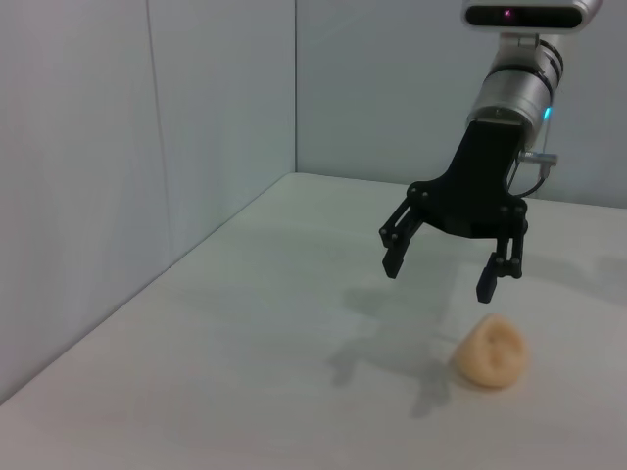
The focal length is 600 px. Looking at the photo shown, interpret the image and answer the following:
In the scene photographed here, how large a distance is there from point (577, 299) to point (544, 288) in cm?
3.5

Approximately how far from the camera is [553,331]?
1.893ft

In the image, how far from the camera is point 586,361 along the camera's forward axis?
20.96 inches

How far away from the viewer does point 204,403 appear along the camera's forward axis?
474mm

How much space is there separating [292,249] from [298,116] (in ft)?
1.031

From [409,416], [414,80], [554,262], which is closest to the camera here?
[409,416]

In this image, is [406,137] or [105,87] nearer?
[105,87]

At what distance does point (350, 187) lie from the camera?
94.6cm

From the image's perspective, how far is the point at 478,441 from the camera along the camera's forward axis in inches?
17.37

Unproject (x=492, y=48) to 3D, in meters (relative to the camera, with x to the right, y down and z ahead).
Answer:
(0.258, -0.264, 0.839)

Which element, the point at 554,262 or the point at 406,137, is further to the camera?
the point at 406,137

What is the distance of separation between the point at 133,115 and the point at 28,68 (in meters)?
0.130

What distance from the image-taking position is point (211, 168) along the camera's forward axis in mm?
732

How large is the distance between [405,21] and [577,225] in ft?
1.228

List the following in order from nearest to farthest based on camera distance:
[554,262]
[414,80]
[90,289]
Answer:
1. [90,289]
2. [554,262]
3. [414,80]

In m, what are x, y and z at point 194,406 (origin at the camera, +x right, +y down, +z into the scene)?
(-0.088, 0.133, 0.471)

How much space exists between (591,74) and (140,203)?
63.1 cm

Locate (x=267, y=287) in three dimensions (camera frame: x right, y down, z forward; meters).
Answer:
(-0.042, 0.054, 0.646)

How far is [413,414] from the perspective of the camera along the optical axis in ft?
1.529

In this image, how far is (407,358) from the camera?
1.745 ft

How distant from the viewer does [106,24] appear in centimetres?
51.9

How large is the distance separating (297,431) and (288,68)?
2.003ft
